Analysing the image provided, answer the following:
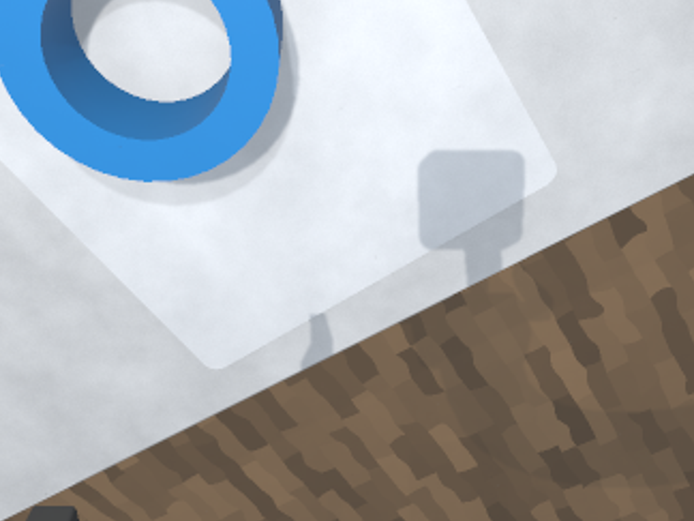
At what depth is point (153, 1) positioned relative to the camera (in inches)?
14.02

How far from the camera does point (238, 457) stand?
64.05 inches

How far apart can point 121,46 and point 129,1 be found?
0.070ft

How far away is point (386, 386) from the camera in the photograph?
1.540 metres

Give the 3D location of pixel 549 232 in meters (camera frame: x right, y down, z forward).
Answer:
(0.112, -0.015, 0.428)

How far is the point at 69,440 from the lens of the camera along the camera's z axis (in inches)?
19.51

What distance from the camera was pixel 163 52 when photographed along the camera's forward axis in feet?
1.208

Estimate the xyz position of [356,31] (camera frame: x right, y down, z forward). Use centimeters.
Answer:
(0.5, -10.7, 36.6)

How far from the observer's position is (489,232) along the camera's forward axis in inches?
16.81

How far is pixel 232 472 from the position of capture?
64.94 inches

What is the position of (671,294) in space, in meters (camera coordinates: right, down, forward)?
(0.610, 0.065, 1.449)

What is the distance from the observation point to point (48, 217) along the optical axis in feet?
1.353

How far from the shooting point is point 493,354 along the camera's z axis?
4.947ft
